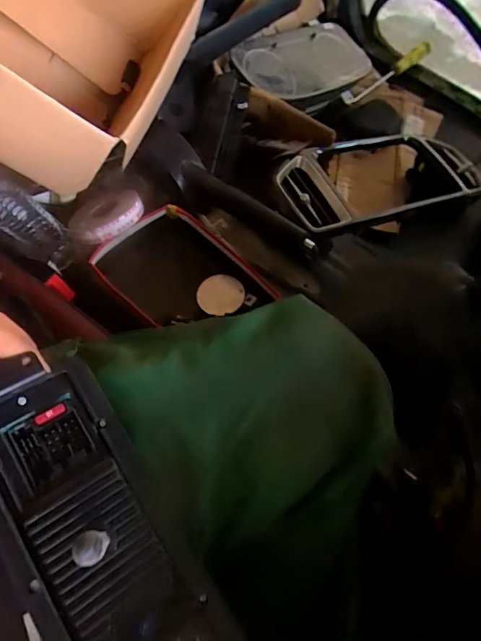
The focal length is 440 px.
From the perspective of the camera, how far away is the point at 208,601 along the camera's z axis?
268 mm

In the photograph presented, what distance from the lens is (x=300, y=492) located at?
31.7 centimetres

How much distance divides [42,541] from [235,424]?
0.136 m

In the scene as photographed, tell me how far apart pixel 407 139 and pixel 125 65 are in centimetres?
46.9

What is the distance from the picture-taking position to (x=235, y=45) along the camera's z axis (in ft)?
2.451

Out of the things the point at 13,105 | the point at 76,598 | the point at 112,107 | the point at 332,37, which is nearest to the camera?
the point at 76,598

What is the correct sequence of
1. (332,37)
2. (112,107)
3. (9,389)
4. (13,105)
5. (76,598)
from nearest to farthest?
(76,598) → (9,389) → (13,105) → (112,107) → (332,37)

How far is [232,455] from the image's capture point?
0.310 metres

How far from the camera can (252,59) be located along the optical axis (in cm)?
78.1

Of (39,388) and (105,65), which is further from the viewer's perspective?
(105,65)

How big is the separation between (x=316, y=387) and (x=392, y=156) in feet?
2.228

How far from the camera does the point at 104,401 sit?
306mm

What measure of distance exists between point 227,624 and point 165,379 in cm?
15.8

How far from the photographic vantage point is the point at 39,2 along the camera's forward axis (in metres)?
0.586

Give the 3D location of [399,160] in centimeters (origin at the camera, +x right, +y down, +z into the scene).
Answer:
(29.8, -30.1, 82.1)

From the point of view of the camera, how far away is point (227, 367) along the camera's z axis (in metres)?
0.312

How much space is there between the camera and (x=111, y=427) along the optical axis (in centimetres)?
30.0

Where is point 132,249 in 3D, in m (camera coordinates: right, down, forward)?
(-0.144, -0.095, 0.583)

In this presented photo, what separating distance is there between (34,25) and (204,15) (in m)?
0.295

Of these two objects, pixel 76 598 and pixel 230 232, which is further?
pixel 230 232

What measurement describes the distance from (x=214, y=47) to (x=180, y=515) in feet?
2.335

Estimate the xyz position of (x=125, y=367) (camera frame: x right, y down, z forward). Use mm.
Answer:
(-88, 36, 332)

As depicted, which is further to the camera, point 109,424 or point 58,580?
point 109,424
